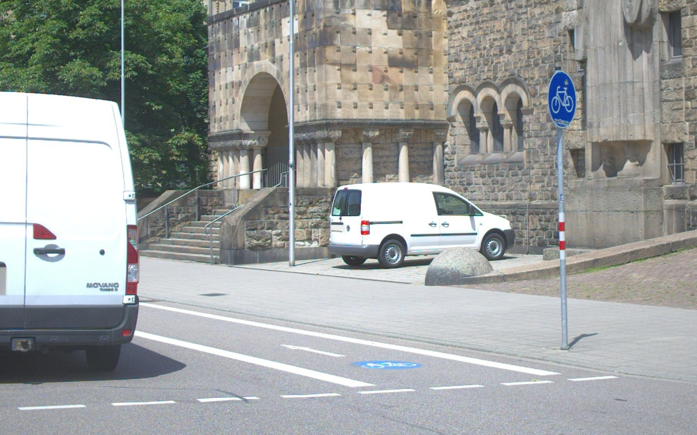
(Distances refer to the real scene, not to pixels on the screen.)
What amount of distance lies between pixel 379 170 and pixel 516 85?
13.4 ft

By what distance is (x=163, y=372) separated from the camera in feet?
41.4

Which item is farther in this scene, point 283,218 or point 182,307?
point 283,218

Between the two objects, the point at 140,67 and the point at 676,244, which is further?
the point at 140,67

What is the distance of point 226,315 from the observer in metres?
20.0

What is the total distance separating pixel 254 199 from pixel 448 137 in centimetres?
628

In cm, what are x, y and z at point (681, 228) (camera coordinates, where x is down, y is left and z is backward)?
(22, -683, -2731)

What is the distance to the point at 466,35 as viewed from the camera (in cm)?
3436

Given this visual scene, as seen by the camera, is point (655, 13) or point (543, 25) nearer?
point (655, 13)

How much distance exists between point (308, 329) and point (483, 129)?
1779cm

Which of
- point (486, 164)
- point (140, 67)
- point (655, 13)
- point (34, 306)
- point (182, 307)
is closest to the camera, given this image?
point (34, 306)

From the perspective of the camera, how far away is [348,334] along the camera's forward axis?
17.2 m

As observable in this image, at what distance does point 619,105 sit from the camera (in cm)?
2822

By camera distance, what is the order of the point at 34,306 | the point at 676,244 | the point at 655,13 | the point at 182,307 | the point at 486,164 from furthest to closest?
the point at 486,164, the point at 655,13, the point at 676,244, the point at 182,307, the point at 34,306

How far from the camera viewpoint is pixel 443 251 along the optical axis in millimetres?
29039

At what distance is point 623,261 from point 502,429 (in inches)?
591

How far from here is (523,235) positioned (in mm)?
30059

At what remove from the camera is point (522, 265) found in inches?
1132

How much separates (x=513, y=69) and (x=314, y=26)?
5.25 meters

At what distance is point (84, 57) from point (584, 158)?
21.2 m

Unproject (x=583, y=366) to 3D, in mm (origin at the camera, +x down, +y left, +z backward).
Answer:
(1467, -2335, -13247)

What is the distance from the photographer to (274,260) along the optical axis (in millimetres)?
32244

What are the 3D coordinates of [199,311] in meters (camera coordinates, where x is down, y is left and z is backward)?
(1.46, 2.32, -20.74)
